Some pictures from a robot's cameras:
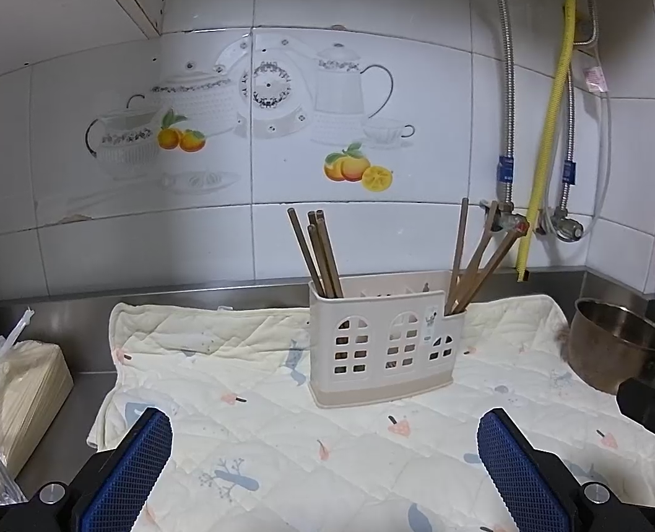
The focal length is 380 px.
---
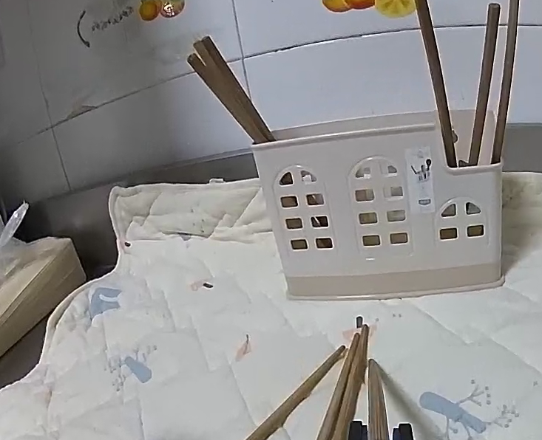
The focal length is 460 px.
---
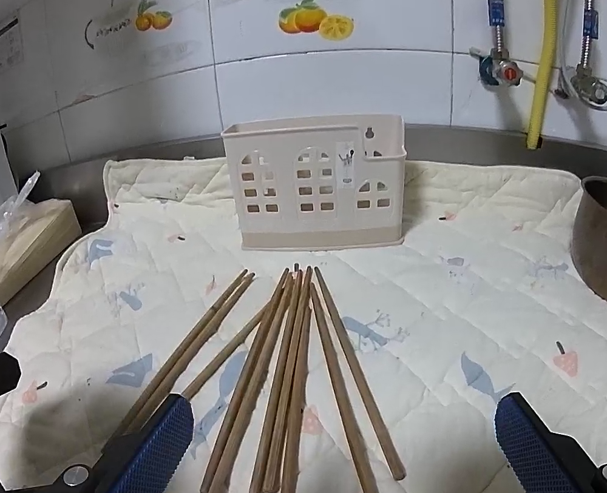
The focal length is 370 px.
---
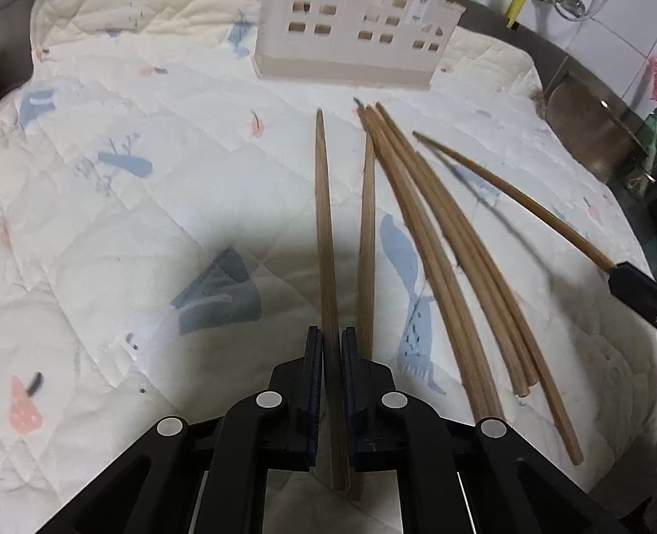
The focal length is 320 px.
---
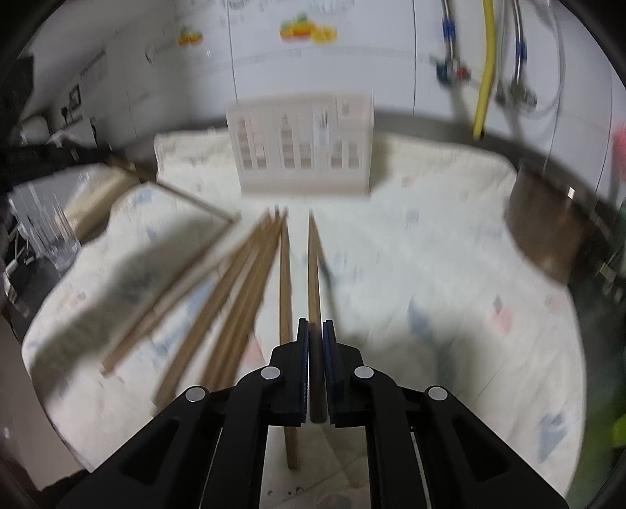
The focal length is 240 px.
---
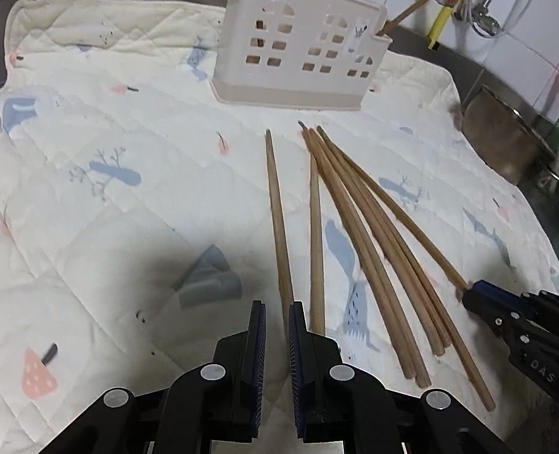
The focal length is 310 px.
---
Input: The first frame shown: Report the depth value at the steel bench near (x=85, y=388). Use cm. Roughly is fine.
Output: 45 cm from the camera.
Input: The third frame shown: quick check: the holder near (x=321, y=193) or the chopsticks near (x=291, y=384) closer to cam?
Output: The nearer one is the chopsticks.
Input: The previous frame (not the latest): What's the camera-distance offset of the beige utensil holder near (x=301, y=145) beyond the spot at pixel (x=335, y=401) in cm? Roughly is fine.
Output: The gap is 21 cm.
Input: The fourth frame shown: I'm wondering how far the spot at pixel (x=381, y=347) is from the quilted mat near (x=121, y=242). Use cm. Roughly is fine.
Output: Roughly 14 cm in a straight line.
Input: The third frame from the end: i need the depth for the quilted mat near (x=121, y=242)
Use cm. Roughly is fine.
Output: About 14 cm.
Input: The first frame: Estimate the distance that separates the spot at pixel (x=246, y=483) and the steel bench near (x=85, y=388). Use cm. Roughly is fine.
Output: About 31 cm apart.
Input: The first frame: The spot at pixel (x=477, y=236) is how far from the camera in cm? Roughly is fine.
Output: The spot at pixel (x=477, y=236) sits about 60 cm away.
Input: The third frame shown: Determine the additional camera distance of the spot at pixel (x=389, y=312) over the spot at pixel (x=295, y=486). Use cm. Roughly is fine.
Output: Approximately 13 cm.
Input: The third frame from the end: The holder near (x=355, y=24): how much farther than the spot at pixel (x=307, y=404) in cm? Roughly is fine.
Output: It's 13 cm deeper.
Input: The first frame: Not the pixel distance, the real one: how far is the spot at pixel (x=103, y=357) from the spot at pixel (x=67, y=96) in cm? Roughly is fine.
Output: It's about 38 cm.
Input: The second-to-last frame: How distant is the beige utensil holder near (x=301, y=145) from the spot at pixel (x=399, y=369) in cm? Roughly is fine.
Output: Looks like 27 cm.
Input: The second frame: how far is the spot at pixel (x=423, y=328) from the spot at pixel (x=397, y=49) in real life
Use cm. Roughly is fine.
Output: Roughly 29 cm.
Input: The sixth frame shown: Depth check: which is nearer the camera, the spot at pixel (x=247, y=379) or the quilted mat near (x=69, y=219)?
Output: Closer: the spot at pixel (x=247, y=379)
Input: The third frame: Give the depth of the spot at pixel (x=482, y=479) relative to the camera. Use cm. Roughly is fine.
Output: 17 cm.
